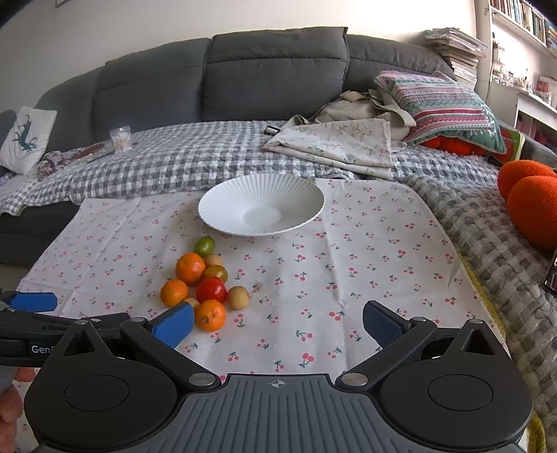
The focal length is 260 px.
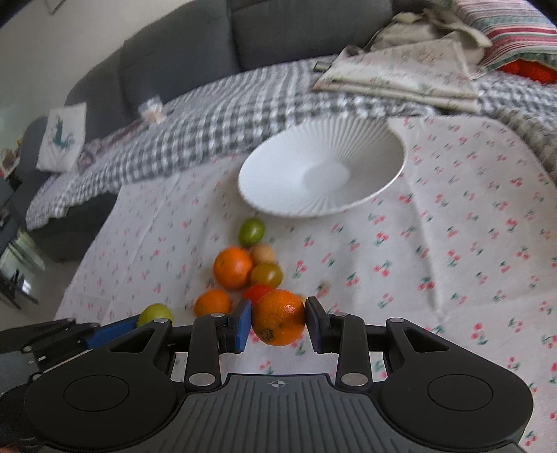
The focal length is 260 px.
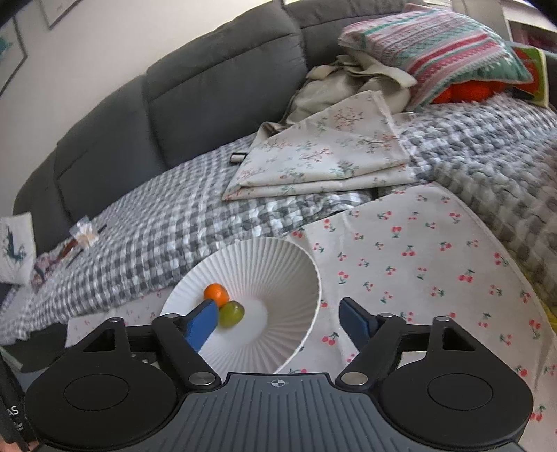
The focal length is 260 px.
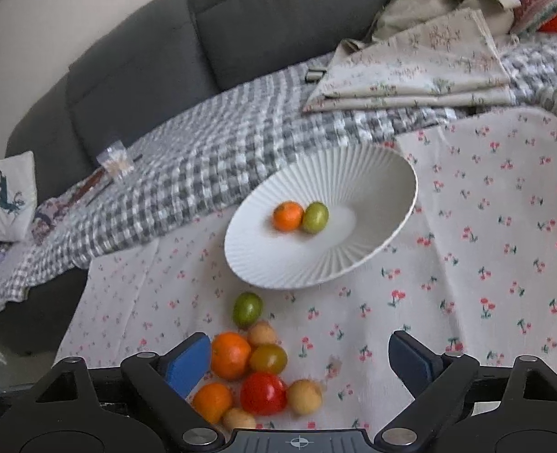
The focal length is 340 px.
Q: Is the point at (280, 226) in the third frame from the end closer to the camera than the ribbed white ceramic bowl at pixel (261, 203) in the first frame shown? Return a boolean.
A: true
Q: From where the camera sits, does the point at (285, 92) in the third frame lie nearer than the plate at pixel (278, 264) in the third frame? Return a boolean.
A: false
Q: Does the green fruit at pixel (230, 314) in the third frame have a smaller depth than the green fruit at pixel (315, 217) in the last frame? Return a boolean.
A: true
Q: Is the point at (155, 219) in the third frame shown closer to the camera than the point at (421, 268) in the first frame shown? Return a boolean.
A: false
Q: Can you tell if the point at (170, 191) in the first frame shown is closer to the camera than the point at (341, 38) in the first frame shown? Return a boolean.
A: true
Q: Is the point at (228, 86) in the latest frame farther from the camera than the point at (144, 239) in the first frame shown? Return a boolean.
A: true
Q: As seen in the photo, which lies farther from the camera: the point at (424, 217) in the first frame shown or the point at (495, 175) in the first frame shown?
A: point at (495, 175) in the first frame shown
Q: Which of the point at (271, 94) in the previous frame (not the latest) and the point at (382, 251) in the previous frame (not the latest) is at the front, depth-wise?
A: point at (382, 251) in the previous frame (not the latest)
